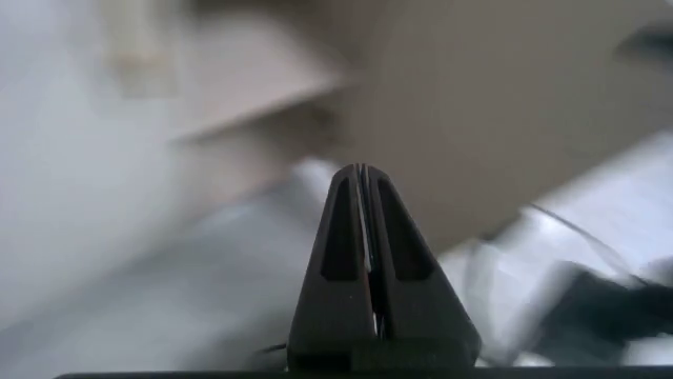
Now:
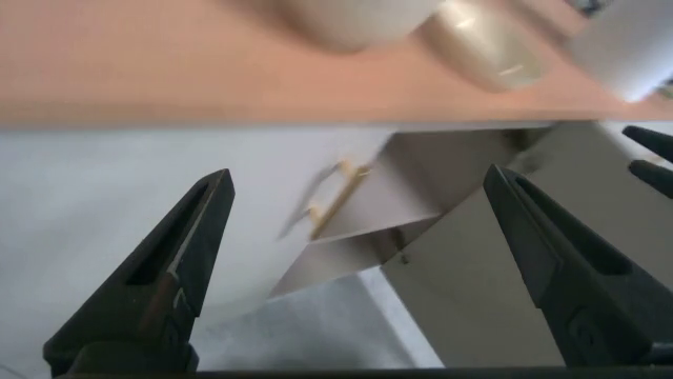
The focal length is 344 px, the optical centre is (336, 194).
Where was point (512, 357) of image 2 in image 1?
[465, 205]
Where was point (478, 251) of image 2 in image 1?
[408, 101]
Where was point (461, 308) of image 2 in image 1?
[407, 173]
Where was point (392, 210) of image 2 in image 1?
[303, 80]
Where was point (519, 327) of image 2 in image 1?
[465, 171]
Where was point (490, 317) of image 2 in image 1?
[436, 171]
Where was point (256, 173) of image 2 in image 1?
out of view
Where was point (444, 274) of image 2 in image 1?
[382, 141]
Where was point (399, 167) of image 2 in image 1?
[304, 33]
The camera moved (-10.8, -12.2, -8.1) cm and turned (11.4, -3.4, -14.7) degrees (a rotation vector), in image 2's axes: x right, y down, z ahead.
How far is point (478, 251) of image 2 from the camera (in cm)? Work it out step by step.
Same point in image 1: (408, 101)
Lens distortion: small
With the camera's turn undone = (408, 101) rotated by (-11.4, 3.4, 14.7) degrees = (440, 193)
Shift in y = 193 - 251 = -58 px
Pixels from centre = 193 - 194 = -1 px
Depth = (focal length * move down - pixels from centre * move ahead) / shift = (344 * (-12.2) - (-1) * (-8.1)) / (-58) = (-4196.8 - 8.1) / (-58) = -4204.9 / (-58) = 72.5 cm
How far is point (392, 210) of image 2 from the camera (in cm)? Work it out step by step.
Same point in image 1: (303, 80)
Lens distortion: small
With the camera's turn undone = (303, 80) rotated by (-11.4, 3.4, 14.7) degrees = (344, 150)
Shift in y = 150 - 210 = -60 px
Pixels from centre = 150 - 194 = -44 px
Depth = (focal length * move down - pixels from centre * move ahead) / shift = (344 * (-12.2) - (-44) * (-8.1)) / (-60) = (-4196.8 - 356.4) / (-60) = -4553.2 / (-60) = 75.9 cm
